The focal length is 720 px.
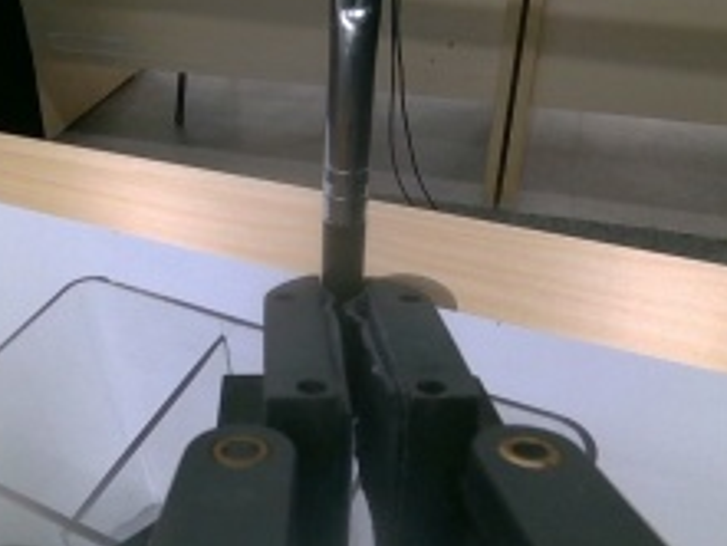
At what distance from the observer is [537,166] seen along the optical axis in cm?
172.3

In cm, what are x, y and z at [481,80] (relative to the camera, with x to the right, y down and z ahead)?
(22.2, -36.8, 141.6)

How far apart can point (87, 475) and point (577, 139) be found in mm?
1764

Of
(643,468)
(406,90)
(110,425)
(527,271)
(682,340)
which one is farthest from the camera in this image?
(406,90)

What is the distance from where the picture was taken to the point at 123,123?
6.359 ft

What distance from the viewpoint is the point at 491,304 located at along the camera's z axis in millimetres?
360

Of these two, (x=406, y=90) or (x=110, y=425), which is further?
(x=406, y=90)

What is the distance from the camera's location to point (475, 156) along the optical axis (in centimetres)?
164.1

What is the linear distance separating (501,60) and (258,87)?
2.959 ft

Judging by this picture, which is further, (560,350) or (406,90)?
(406,90)

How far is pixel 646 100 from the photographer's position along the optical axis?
4.495ft

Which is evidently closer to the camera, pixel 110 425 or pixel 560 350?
pixel 110 425

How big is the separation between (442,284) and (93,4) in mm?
1435

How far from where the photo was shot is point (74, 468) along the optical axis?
0.179 metres

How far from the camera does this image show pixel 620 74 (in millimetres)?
1350

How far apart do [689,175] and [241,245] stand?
1.523 meters

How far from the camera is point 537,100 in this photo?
142.2 centimetres

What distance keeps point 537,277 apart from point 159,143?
1.640m

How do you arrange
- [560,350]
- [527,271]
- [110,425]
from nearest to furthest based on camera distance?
1. [110,425]
2. [560,350]
3. [527,271]

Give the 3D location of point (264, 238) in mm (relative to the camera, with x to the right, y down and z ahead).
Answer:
(-56, -19, 401)

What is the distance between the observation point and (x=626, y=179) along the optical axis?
168.2 cm

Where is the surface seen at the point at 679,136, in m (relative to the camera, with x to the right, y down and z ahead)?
(0.746, -0.325, 1.812)

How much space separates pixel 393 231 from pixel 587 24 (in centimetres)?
106.1
